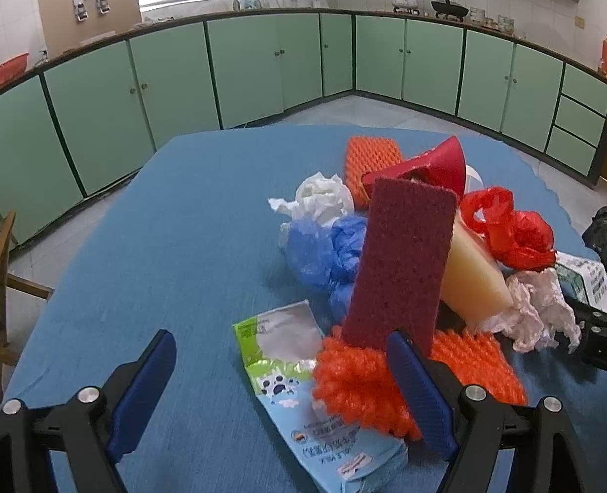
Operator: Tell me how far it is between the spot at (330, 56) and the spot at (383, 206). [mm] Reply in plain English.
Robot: Straight-line distance, the spot at (330, 56) to the spot at (383, 206): 2294 millimeters.
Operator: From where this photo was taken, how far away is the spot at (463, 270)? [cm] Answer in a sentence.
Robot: In this image, the depth of the spot at (463, 270) is roughly 15.0 centimeters.
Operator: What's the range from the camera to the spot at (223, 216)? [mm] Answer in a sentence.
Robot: In this image, the depth of the spot at (223, 216) is roughly 278 millimeters.
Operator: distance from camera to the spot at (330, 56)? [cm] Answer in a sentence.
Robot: In this image, the depth of the spot at (330, 56) is roughly 194.1 centimeters.
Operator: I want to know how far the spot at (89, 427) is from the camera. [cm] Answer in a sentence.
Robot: The distance between the lens and the spot at (89, 427) is 5.0 centimeters.
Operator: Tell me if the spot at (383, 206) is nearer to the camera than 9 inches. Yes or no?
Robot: Yes.
